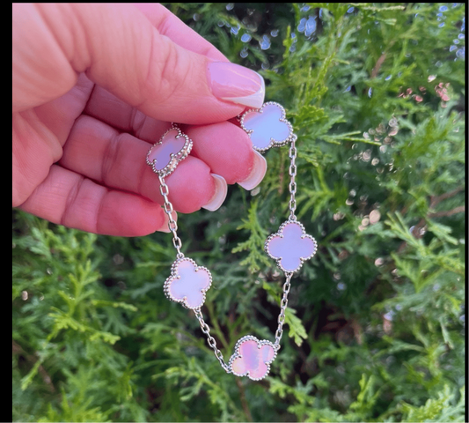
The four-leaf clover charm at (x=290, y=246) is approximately 1.4 cm in width.
